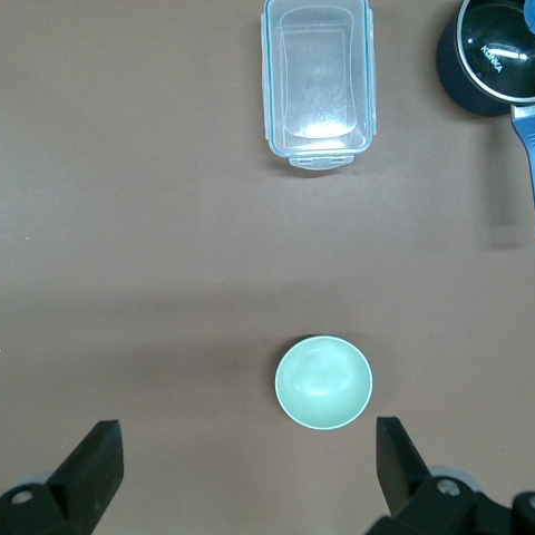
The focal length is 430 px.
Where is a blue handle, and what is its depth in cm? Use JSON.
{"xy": [532, 127], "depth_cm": 52.6}
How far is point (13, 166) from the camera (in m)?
0.63
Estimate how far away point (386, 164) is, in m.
0.61
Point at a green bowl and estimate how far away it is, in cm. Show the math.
Location: (323, 376)
Edge pixels: (275, 382), (371, 382)
Apparent size = 371 - 275 = 96 px
Actual size ≈ 13.6 cm
Depth = focal length × actual size / apparent size = 430 × 13.6 / 96 = 60.9 cm
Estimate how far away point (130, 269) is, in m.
0.64
